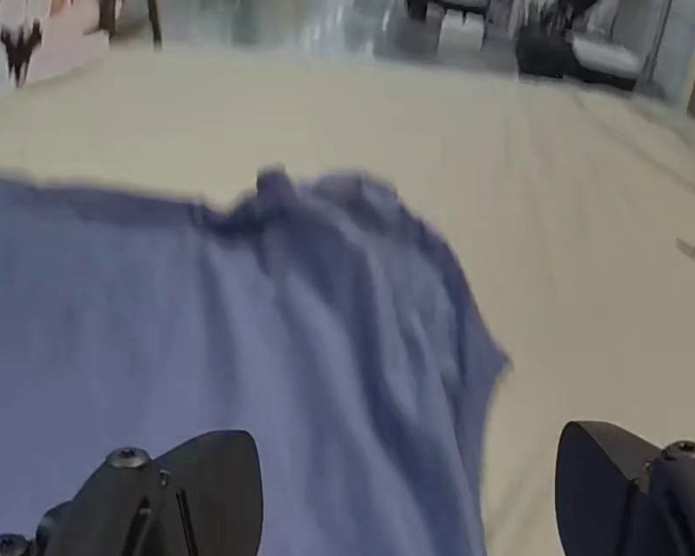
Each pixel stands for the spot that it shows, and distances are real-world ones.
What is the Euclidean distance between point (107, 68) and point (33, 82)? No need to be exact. 6 inches
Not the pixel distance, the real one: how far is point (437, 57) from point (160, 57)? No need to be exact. 94 inches
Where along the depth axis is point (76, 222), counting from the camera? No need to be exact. 18 inches
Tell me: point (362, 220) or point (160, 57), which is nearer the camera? point (362, 220)
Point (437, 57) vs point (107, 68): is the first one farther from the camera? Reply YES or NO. YES
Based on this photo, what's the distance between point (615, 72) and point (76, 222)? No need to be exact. 101 inches
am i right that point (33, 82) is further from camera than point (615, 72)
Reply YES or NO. NO
